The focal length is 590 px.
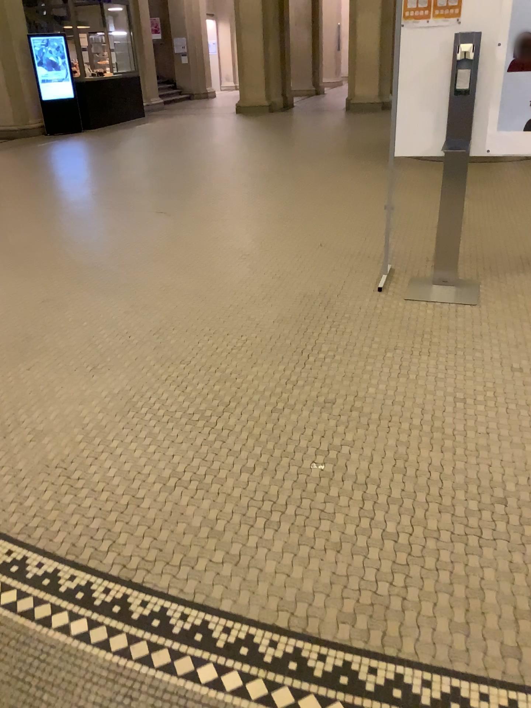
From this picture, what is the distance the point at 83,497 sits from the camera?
6.48ft

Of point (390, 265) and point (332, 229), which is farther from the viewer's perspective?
point (332, 229)

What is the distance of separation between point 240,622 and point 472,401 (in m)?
1.36

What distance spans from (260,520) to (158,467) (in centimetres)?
47

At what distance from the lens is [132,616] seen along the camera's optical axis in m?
1.54

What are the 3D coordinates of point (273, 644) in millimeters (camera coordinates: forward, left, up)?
(1446, -23, -736)

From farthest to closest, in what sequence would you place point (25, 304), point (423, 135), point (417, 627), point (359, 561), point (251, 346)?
point (25, 304) → point (423, 135) → point (251, 346) → point (359, 561) → point (417, 627)

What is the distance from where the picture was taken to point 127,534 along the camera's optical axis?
181cm

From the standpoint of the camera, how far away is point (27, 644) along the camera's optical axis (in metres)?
1.49

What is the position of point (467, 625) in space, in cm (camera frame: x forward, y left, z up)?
(147, -51, -70)

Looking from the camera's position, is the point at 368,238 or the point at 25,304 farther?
the point at 368,238

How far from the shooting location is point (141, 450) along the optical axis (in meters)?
2.19

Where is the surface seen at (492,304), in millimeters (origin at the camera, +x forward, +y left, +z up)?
(3246, -1263, 233)

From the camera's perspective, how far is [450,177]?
10.7 feet

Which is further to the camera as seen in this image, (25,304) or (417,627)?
(25,304)

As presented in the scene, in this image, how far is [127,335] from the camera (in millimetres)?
3127

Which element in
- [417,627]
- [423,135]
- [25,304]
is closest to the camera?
[417,627]

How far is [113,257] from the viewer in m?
4.32

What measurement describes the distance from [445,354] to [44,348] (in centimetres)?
201

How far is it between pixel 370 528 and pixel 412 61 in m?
2.49

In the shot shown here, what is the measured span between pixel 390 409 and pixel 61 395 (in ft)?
4.66

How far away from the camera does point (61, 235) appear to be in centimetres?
488

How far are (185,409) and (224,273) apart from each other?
164 centimetres
